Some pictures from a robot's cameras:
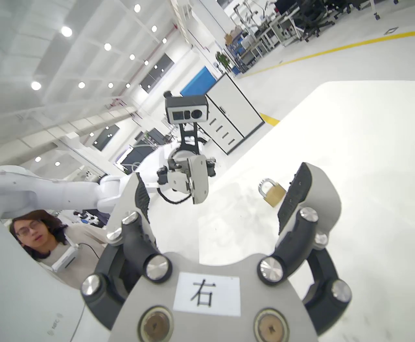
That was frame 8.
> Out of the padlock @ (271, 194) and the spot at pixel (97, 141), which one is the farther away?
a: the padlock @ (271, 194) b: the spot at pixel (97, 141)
b
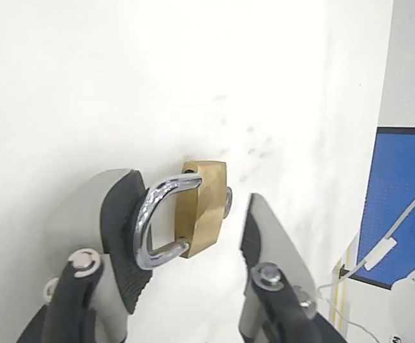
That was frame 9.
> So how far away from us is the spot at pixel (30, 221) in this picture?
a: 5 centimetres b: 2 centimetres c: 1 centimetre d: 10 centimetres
d
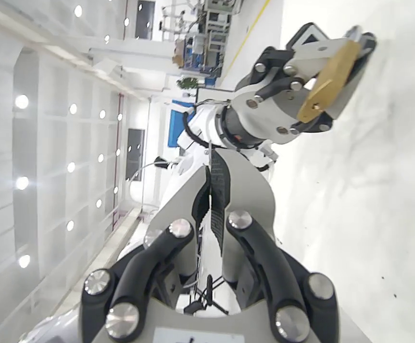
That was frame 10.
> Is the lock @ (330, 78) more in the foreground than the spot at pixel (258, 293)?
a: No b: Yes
a
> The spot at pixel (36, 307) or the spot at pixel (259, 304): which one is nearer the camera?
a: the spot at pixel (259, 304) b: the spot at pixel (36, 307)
a
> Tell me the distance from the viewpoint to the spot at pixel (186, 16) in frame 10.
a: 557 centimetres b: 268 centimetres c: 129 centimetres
a
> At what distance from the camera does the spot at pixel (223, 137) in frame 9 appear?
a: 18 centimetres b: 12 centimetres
a
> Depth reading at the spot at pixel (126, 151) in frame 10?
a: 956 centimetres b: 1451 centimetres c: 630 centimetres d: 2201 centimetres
c
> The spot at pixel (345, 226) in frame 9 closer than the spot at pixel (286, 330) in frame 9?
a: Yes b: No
b
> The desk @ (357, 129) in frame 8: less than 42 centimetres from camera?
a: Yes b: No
a
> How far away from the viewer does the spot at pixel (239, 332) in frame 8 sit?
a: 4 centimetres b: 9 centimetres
a
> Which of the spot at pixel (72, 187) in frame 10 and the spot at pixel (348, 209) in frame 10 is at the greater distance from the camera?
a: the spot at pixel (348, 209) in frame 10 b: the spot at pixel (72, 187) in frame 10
b
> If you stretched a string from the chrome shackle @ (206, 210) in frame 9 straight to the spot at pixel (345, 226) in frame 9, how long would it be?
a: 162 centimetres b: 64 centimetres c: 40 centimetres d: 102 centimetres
c
